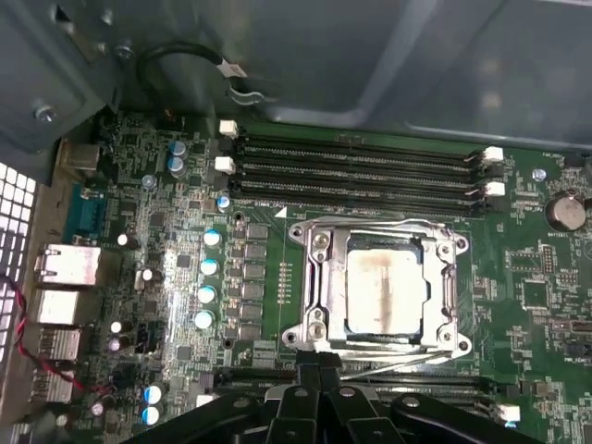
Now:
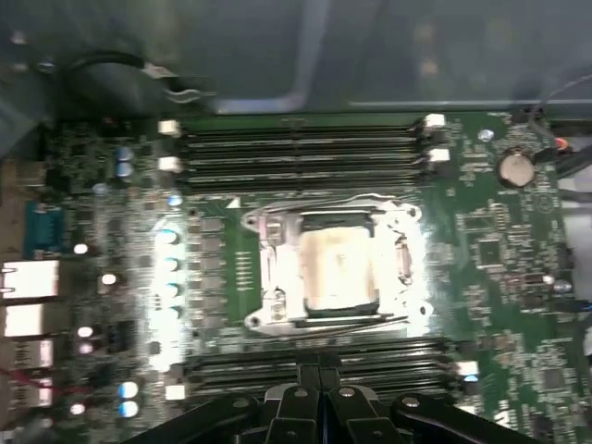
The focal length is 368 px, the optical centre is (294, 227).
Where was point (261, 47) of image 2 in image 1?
[340, 58]
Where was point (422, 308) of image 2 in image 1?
[463, 344]
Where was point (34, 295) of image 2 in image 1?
[71, 282]
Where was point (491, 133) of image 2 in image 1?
[544, 173]
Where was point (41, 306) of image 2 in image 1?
[77, 294]
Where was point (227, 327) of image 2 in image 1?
[261, 340]
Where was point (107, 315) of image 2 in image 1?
[138, 313]
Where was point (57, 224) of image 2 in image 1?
[99, 211]
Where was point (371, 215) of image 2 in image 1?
[420, 242]
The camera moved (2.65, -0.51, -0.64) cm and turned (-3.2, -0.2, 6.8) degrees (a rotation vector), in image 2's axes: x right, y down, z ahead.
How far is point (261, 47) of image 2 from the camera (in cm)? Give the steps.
Same point in image 1: (340, 58)
Lens distortion: small
Corrected for the turn = (340, 58) rotated by (3.2, 0.2, -6.8) degrees = (320, 28)
Disparity in x = 320 - 261 = 59 px
Pixels from centre = 320 - 294 = 26 px
Depth = (focal length * move right - pixels from centre * move ahead) / disparity = (368 * 2.65 - 26 * (-0.64)) / 59 = (975.2 - (-16.64)) / 59 = 991.84 / 59 = 16.8 cm
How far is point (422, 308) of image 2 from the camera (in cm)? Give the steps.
Same point in image 1: (463, 344)
Lens distortion: small
Corrected for the turn = (463, 344) rotated by (3.2, 0.2, -6.8) degrees = (473, 301)
Disparity in x = 473 - 422 = 51 px
Pixels from centre = 473 - 294 = 179 px
Depth = (focal length * move right - pixels from centre * move ahead) / disparity = (368 * 2.65 - 179 * (-0.64)) / 51 = (975.2 - (-114.56)) / 51 = 1089.76 / 51 = 21.4 cm
